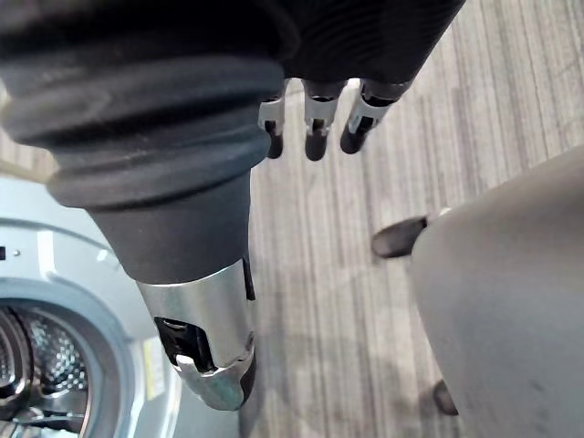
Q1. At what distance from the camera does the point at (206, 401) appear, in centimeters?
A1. The camera is 8.5 centimeters from the point at (206, 401).

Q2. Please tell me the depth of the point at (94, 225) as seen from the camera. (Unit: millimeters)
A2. The camera is 367 millimeters from the point at (94, 225).

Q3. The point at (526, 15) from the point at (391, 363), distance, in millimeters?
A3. About 727 millimeters apart.

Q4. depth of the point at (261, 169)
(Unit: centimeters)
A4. 67.9 centimeters from the camera.

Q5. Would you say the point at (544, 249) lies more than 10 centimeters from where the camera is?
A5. yes

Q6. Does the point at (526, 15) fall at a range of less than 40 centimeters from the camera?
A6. no

